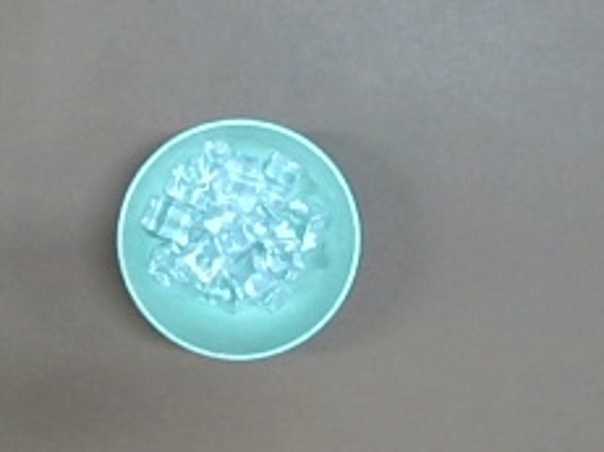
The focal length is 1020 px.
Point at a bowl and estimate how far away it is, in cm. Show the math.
Location: (247, 333)
Edge pixels: (118, 240), (359, 240)
Span in the image = 359 - 118 = 241 px
Real span ≈ 13.6 cm
Distance = focal length * real span / span in the image = 1020 * 13.6 / 241 = 57.6 cm
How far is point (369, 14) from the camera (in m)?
0.593
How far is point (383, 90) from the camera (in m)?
0.599
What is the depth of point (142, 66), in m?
0.599
